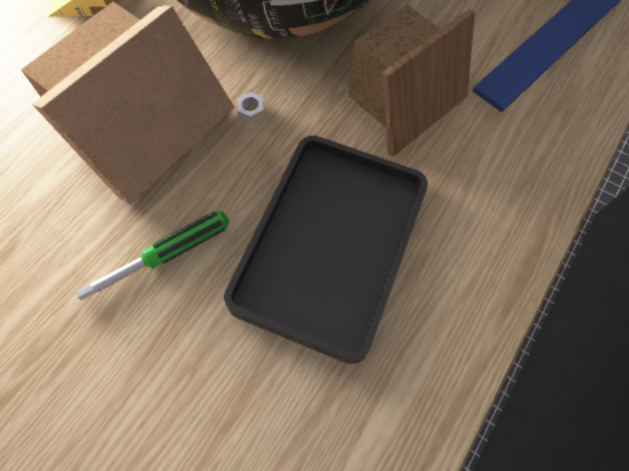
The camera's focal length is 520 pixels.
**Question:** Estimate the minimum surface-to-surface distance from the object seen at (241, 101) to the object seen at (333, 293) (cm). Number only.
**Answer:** 4

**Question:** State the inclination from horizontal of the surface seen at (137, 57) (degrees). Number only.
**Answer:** 59

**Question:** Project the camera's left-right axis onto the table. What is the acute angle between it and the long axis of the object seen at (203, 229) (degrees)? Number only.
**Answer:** 32

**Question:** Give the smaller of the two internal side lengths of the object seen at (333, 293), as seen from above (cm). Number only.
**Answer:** 8

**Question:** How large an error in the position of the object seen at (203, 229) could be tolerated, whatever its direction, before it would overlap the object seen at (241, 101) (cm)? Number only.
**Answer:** 8

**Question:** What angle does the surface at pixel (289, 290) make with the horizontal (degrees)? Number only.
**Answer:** 0

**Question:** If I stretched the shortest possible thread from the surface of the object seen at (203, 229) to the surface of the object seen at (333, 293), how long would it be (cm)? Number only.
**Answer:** 2

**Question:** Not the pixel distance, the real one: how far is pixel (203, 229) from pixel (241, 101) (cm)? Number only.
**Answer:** 11

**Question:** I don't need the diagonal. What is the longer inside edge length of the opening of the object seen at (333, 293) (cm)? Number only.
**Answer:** 13

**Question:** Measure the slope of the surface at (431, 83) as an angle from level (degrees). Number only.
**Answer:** 75

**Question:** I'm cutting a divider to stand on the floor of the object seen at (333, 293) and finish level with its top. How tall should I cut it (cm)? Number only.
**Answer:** 1

